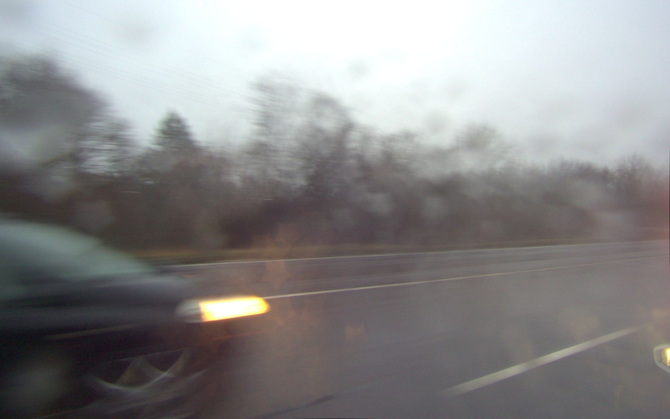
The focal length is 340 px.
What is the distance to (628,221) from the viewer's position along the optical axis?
36.7 meters

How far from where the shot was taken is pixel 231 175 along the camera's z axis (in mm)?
16821

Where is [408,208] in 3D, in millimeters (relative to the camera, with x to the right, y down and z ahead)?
(4393, -192, 21147)

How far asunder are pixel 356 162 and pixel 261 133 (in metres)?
7.73

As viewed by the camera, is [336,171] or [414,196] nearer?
[414,196]

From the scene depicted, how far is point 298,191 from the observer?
1855 cm

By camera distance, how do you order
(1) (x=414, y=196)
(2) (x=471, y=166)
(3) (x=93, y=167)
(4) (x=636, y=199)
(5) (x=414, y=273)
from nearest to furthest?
1. (5) (x=414, y=273)
2. (3) (x=93, y=167)
3. (1) (x=414, y=196)
4. (4) (x=636, y=199)
5. (2) (x=471, y=166)

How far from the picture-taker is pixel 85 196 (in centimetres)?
1273

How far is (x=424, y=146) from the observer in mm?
25187

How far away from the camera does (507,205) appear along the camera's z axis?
26567 mm

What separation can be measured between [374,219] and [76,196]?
48.9ft

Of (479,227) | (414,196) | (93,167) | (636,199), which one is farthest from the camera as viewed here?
(636,199)

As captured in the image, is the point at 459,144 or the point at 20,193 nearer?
the point at 20,193

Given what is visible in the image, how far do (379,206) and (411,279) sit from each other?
13538mm

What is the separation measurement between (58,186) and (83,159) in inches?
115

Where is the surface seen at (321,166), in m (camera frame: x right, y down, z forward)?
(-1.03, -2.76, 21.48)

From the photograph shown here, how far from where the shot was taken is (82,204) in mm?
13028

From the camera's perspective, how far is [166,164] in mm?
16127

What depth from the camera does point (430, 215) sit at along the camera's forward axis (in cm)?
3375

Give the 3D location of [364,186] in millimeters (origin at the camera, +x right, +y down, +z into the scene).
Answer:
(1716, -1546, 21989)

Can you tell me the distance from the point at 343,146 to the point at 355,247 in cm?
706

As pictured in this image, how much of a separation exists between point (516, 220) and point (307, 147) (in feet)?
74.2

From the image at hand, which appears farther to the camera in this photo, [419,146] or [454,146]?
[454,146]
